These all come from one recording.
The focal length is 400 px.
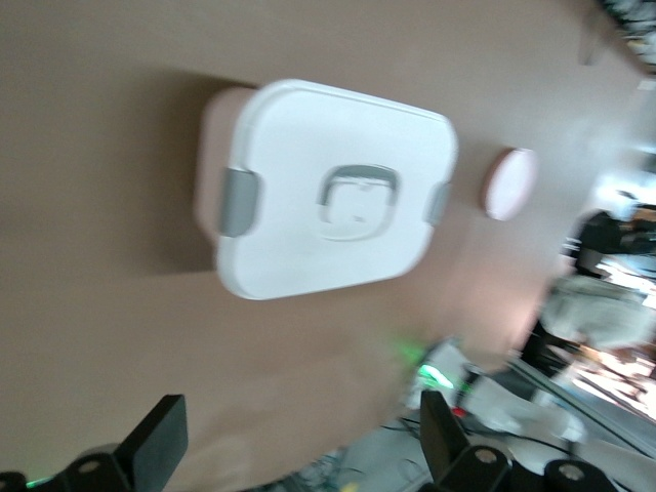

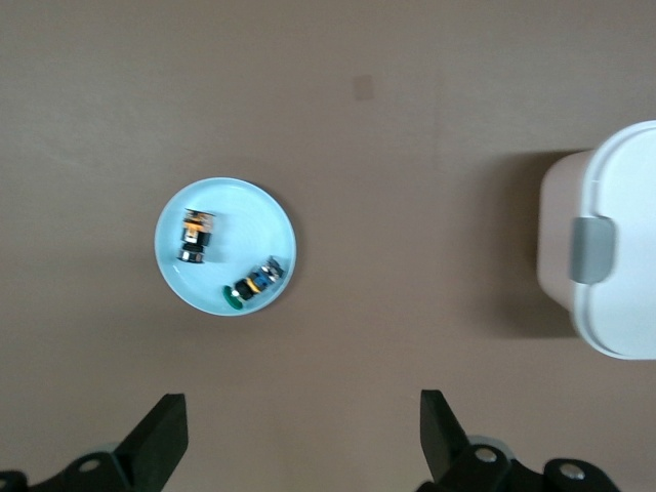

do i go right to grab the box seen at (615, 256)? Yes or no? yes
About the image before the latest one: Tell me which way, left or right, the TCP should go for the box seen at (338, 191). right
